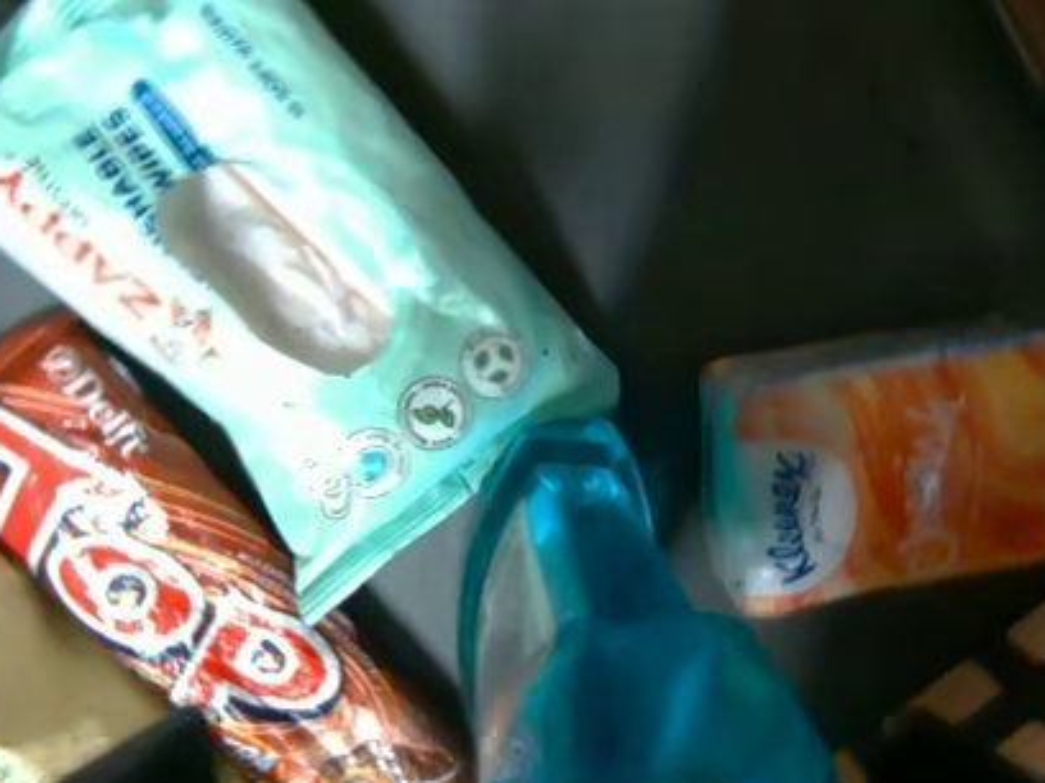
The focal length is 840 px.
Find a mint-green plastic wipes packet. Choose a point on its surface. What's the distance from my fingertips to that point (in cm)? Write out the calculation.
Where the fingertips would meet: at (535, 756), depth ≈ 9.5 cm
Mint-green plastic wipes packet: at (175, 154), depth ≈ 14.0 cm
Ahead = object depth − fingertip depth = 14.0 − 9.5 = 4.5 cm
Right of the fingertips ≈ -6.2 cm
Down from the fingertips ≈ -8.6 cm
Total distance = √(ahead² + right² + down²) = √(4.5² + (-6.2)² + (-8.6)²) = 11.5 cm
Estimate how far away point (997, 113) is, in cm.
17.6
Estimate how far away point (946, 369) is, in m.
0.170
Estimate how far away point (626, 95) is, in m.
0.172
